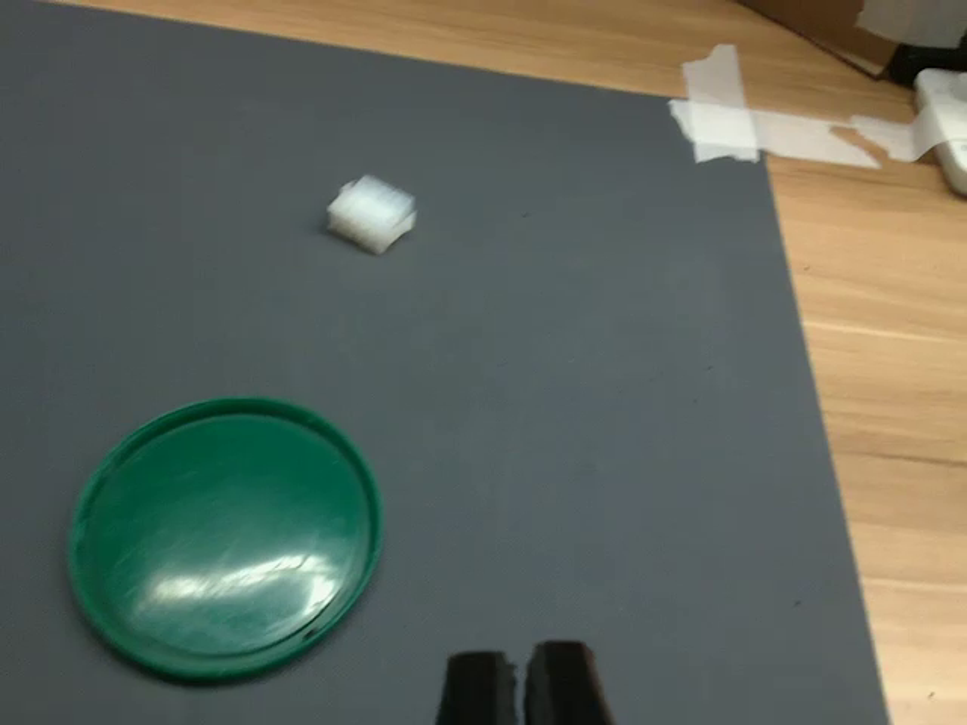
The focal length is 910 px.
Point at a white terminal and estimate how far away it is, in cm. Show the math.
Position in the image: (370, 212)
Opposite edges: (337, 196), (407, 231)
Size in the image = √((407 − 337)² + (231 − 196)²) = 78 px
Physical size ≈ 3.0 cm
Distance = focal length × physical size ÷ size in the image = 910 × 3.0 ÷ 78 = 35.0 cm
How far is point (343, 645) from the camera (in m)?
0.258
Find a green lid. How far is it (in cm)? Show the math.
Position in the image: (227, 535)
Opposite edges: (84, 608), (366, 467)
Size in the image = √((366 − 84)² + (608 − 467)²) = 315 px
Physical size ≈ 8.7 cm
Distance = focal length × physical size ÷ size in the image = 910 × 8.7 ÷ 315 = 25.1 cm
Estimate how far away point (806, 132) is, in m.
0.448
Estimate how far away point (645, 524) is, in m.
0.297
